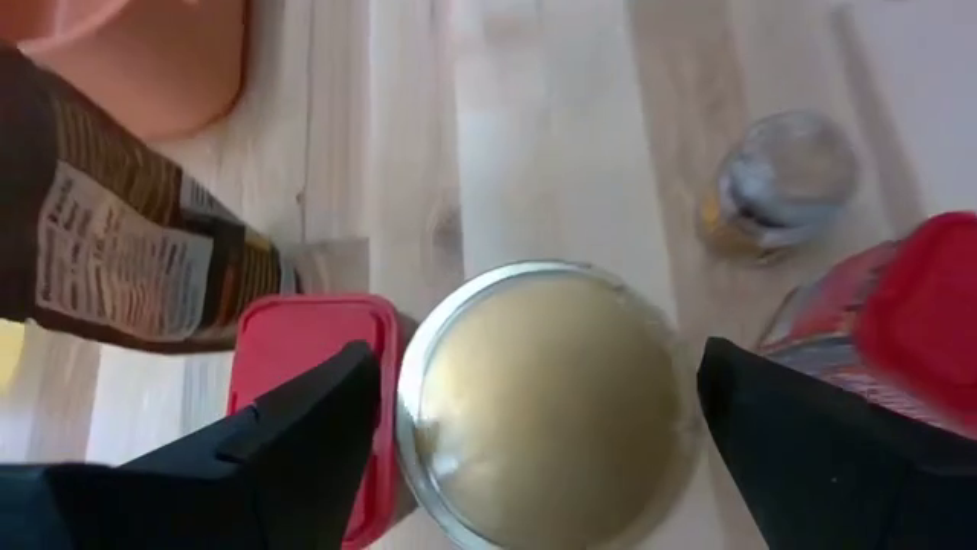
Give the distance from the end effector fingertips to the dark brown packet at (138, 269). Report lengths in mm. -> Approximately 135 millimetres.
